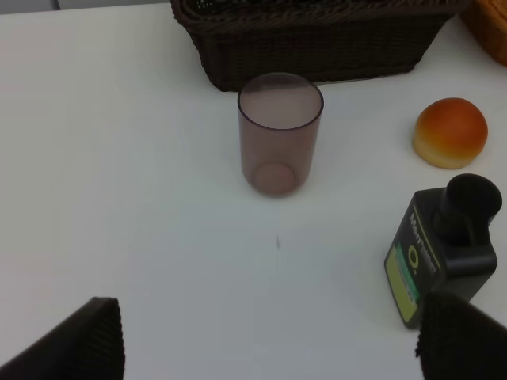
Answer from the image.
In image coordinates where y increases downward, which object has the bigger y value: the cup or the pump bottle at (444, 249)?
the pump bottle

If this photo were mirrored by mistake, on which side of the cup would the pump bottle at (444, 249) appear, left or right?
left

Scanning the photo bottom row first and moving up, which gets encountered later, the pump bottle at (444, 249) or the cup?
the cup

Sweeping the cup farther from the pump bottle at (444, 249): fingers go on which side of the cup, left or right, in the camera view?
right

